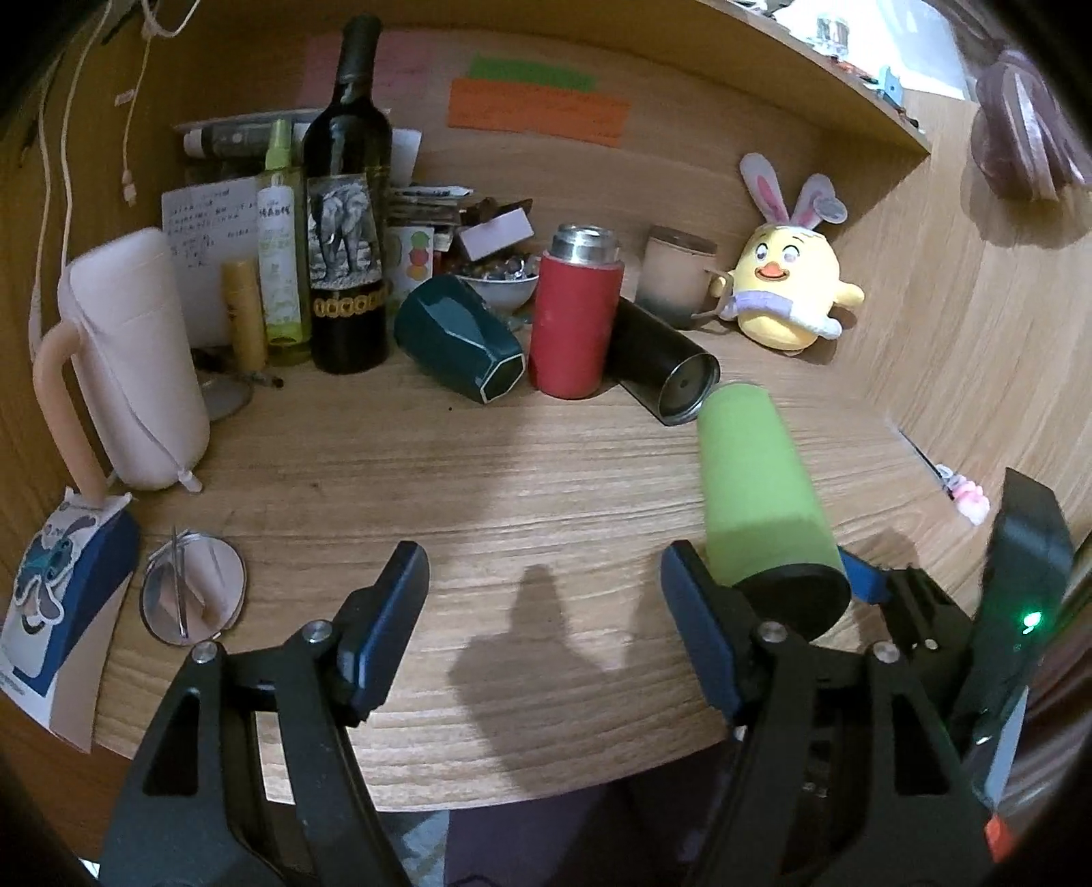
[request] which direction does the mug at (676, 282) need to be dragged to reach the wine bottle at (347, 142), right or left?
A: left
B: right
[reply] A
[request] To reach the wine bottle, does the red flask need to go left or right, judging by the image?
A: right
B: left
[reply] B
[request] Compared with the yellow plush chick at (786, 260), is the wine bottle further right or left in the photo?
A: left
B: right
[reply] A
